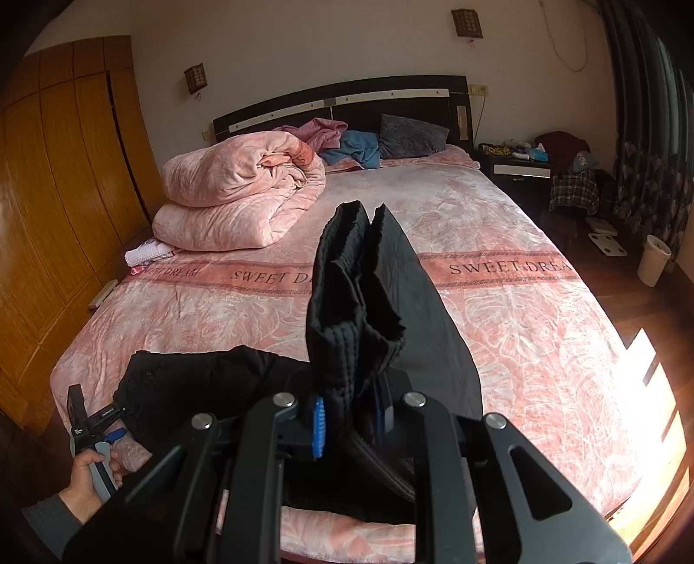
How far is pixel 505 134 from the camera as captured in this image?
4.910ft

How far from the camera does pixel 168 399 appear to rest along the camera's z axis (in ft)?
1.192

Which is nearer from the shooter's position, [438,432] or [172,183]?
[438,432]

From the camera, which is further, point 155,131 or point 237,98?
point 155,131

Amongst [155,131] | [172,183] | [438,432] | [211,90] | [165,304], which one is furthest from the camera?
[155,131]

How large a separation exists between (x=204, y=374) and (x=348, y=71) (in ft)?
6.421

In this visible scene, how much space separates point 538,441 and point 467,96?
1.986 metres

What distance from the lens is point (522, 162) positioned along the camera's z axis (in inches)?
51.92

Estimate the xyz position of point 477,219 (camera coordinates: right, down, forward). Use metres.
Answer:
(0.415, -0.209, 0.771)

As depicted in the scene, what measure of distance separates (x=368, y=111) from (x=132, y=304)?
177.5 centimetres

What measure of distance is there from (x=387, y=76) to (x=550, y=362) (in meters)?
1.907

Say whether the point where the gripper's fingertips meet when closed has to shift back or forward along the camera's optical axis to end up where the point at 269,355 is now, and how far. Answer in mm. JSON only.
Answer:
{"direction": "forward", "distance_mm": 304}

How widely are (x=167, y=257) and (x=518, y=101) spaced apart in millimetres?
2421

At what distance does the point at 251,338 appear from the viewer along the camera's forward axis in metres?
0.522

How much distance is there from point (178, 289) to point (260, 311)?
1.226ft

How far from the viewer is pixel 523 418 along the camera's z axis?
0.291 metres

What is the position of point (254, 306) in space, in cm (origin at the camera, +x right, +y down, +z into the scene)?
(-22.4, 5.3, 60.3)

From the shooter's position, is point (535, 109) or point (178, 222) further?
point (535, 109)

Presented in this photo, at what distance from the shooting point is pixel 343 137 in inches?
57.41

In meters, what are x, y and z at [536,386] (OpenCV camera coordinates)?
(0.301, 0.163, 0.324)

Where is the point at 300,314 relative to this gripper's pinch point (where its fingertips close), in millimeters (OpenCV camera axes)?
(-103, 28, 427)

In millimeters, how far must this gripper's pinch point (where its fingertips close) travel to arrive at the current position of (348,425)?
41

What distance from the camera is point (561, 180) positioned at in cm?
135.4

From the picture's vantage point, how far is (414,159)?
4.583 feet

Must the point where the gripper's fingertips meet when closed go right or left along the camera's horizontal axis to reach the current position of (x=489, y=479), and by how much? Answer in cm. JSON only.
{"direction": "right", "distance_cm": 3.7}

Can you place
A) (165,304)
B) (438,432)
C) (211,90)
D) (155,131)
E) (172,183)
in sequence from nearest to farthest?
(438,432), (165,304), (172,183), (211,90), (155,131)

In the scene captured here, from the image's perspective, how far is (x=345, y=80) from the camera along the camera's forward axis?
1.469 m
